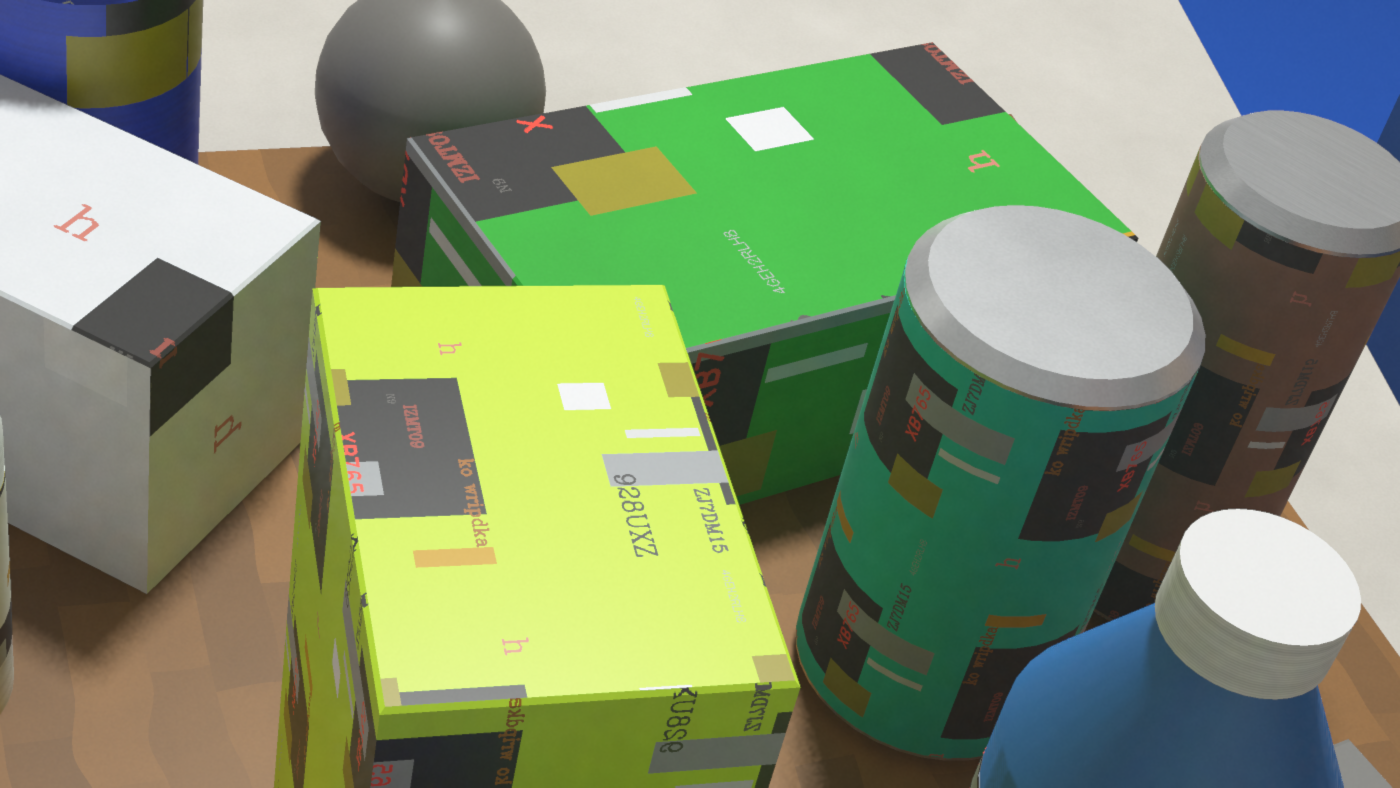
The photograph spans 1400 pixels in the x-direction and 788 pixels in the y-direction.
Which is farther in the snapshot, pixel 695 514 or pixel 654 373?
pixel 654 373

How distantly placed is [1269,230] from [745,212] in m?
0.142

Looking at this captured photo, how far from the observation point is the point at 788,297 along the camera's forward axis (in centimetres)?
53.7

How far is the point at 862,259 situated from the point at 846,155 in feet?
0.151

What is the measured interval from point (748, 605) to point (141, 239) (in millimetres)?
220

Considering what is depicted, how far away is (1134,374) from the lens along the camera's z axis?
0.441m

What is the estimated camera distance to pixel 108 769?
472mm

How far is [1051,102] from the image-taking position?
29.59 inches

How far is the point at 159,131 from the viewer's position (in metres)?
0.553

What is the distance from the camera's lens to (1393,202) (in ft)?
1.594

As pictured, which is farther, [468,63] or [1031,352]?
[468,63]

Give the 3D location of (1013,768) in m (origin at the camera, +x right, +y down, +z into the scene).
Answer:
(0.054, 0.064, 0.371)

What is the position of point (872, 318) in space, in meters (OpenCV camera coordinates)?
(0.044, -0.019, 0.545)

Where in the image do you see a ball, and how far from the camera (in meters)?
(420, 79), 0.595 meters

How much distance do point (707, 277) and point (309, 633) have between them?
0.586 ft

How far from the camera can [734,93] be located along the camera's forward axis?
23.68 inches

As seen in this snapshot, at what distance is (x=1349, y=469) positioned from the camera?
629mm

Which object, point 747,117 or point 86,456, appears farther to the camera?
point 747,117
